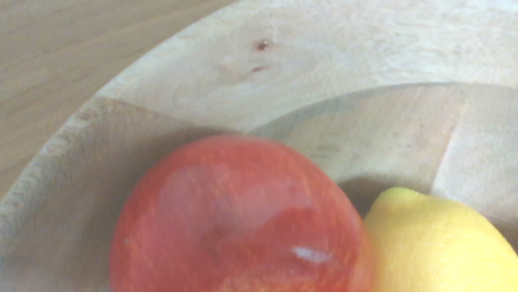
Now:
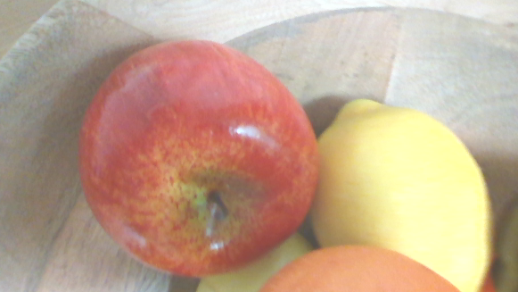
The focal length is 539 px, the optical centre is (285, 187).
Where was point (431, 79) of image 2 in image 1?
[492, 150]
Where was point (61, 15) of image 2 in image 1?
[94, 116]
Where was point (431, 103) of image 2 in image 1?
[490, 173]
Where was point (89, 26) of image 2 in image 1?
[125, 123]
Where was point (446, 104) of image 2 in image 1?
[506, 176]
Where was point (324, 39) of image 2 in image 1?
[378, 113]
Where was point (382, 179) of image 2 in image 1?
[451, 286]
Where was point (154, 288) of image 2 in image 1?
out of view
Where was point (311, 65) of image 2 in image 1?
[361, 137]
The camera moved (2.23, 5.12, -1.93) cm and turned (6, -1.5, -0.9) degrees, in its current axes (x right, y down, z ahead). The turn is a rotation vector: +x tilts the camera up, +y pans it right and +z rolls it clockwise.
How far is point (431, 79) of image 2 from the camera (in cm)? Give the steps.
Same point in image 1: (492, 150)
Lens distortion: small
Corrected for the turn = (492, 150) rotated by (-6, 1.5, 0.9) degrees = (508, 210)
Parallax in y = 210 - 79 = 131 px
Pixels from centre = 210 - 187 = 23 px
Depth = (focal length * move down - pixels from centre * move ahead) / parallax = (539 * 5.12 - 23 * (-1.93)) / 131 = (2759.68 - (-44.39)) / 131 = 2804.07 / 131 = 21.4 cm
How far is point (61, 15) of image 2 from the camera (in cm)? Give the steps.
Same point in image 1: (94, 116)
Lens distortion: small
Corrected for the turn = (94, 116) rotated by (-6, 1.5, 0.9) degrees = (112, 170)
Parallax in y = 170 - 15 = 155 px
Pixels from centre = 170 - 187 = -17 px
Depth = (focal length * move down - pixels from centre * move ahead) / parallax = (539 * 5.12 - (-17) * (-1.93)) / 155 = (2759.68 - 32.81) / 155 = 2726.87 / 155 = 17.6 cm
